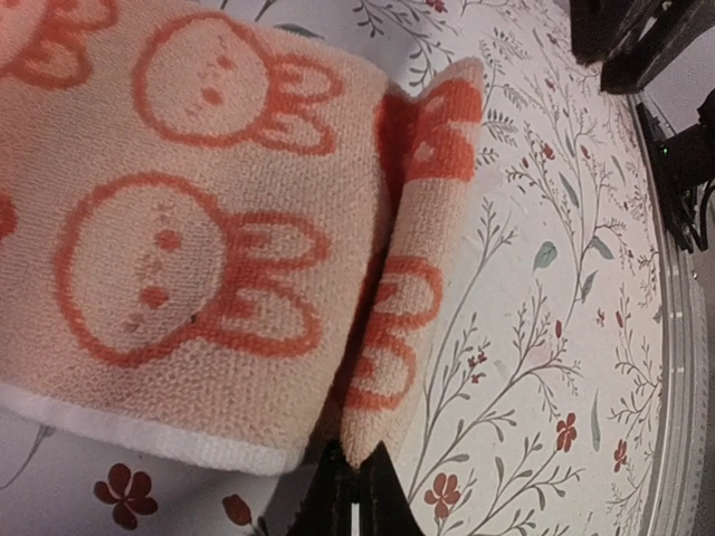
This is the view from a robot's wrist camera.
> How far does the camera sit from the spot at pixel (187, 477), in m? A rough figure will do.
Depth: 0.08 m.
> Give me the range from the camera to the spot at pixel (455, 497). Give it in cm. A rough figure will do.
It's roughly 11 cm from the lens.
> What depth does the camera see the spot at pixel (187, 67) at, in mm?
Around 94 mm.
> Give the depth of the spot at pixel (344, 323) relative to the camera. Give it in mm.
Looks like 87 mm.
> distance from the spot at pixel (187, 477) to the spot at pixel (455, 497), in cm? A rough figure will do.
Estimated: 9 cm.
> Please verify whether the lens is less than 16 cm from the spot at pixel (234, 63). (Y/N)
Y
